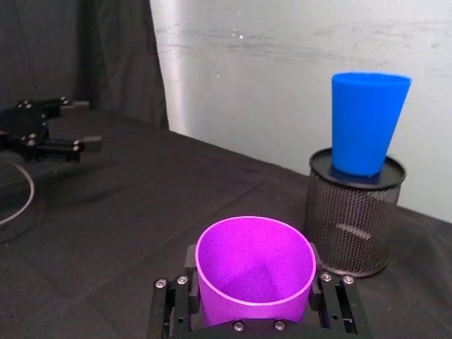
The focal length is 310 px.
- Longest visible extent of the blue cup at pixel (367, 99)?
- It's about 9.5 centimeters long.
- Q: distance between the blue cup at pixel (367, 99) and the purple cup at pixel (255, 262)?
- Straight line: 15.6 centimeters.
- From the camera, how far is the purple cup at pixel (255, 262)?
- It's about 16.5 centimeters away.
